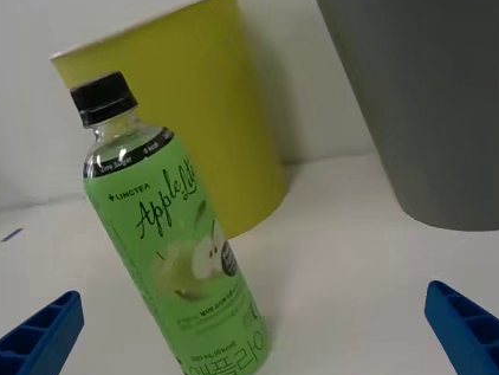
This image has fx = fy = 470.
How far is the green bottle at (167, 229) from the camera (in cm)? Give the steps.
Actual size ≈ 5.9 cm
Edge pixels: (120, 253), (212, 207)
Apparent size = √((212 − 120)² + (253 − 207)²) = 103 px
Distance = focal length × actual size ÷ apparent size = 470 × 5.9 ÷ 103 = 26.9 cm
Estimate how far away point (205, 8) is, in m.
0.413
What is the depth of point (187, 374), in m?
0.303
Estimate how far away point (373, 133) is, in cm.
38.2
